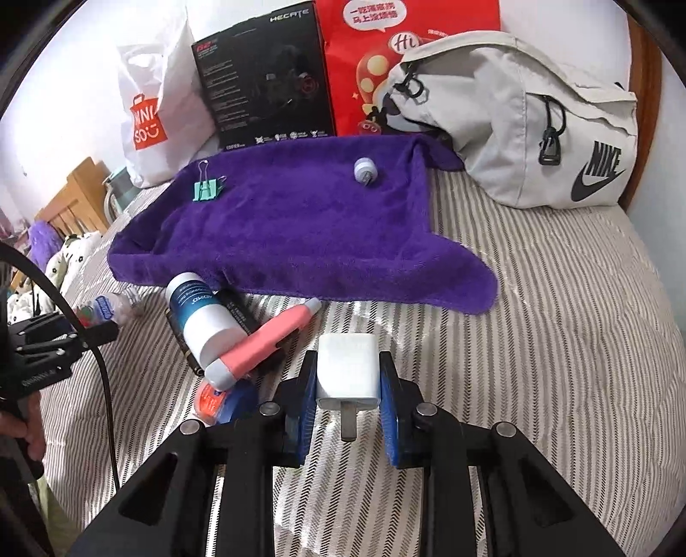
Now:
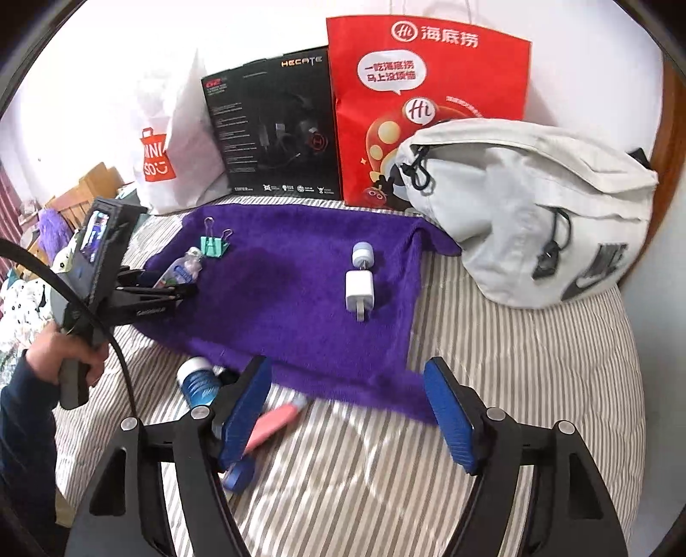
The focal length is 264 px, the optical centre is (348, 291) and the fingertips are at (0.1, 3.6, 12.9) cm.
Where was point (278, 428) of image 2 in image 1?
[288, 333]
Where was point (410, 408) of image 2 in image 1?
[446, 290]
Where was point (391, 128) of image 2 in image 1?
[379, 61]
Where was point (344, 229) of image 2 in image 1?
[342, 153]
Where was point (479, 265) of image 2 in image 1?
[484, 164]
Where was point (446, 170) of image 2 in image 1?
[436, 80]
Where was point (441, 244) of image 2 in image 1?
[442, 159]
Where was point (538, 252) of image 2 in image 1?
[539, 140]
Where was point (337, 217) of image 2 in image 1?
[335, 143]
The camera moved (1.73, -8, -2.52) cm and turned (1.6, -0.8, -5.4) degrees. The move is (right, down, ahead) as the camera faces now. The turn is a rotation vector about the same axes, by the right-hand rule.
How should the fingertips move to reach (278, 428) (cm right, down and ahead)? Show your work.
Same point in image 1: (288, 333)
Lens distortion: too large to triangulate
Estimated depth ~ 18.2 cm
Right of the camera ~ -5.5 cm
Down from the camera ~ 10.7 cm
Offset = (right, down, depth) - fingertips = (-5.5, 10.7, 18.2) - (0.1, 3.6, 12.9) = (-5.6, 7.1, 5.3) cm
Between the fingers? no
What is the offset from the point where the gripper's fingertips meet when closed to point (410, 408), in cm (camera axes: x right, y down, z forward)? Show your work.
Same point in image 1: (446, 290)
Lens distortion: too large to triangulate
Estimated depth ~ 18.4 cm
Right of the camera ~ 4.7 cm
Down from the camera ~ 8.9 cm
Offset = (right, down, depth) - fingertips = (4.7, 8.9, 18.4) - (0.1, 3.6, 12.9) = (4.6, 5.3, 5.5) cm
Between the fingers? no
